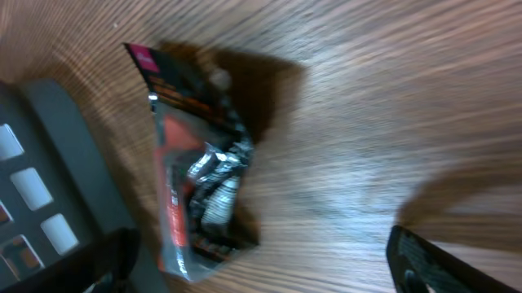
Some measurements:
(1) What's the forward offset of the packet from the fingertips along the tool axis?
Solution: About 30 mm.
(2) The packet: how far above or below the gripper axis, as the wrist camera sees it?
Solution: Up: 21 mm.
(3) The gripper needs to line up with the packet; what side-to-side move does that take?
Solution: Left: 23 mm.
